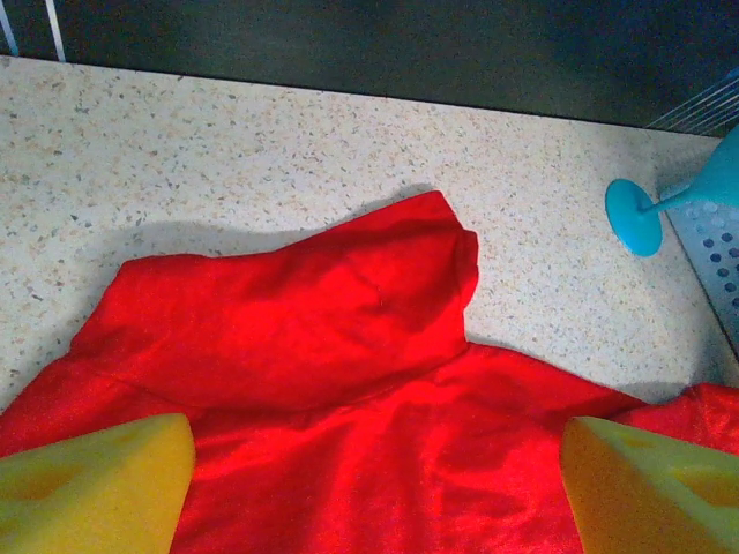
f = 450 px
What's the depth to the point at (10, 197)?
Answer:
About 7.7 inches.
Camera-to-point at (269, 266) range?
Answer:
About 8.8 inches.
Less than 10 inches between the lens and the point at (360, 536)?
Answer:
Yes.
What distance is there between the point at (360, 536) and the point at (46, 287)?
Answer:
About 7.2 inches.
Based on this photo, what's the distance between the point at (365, 226) and the point at (269, 266)?
Answer:
About 2.8 inches.
From where this photo was taken, how far away is the point at (163, 231)?
Answer:
About 8.7 inches.
I'd like the distance from the camera to the point at (46, 287).
Answer:
About 7.6 inches.
